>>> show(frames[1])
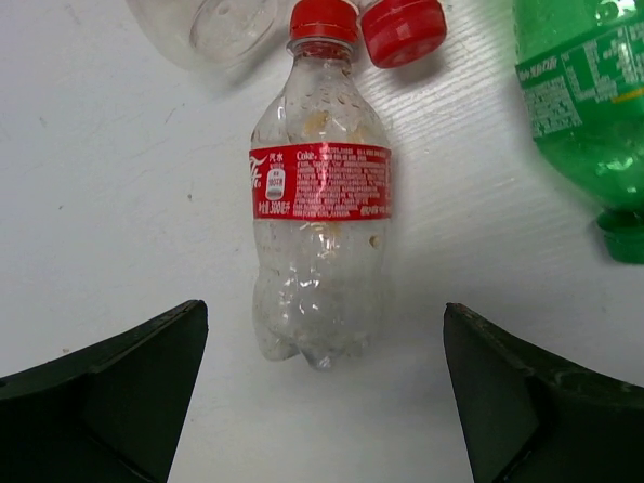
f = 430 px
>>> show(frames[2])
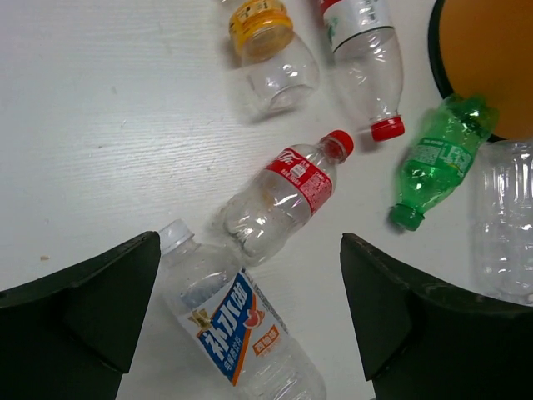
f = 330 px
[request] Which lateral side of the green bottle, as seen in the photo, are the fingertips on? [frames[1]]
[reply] left
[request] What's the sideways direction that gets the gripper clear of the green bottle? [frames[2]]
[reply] left
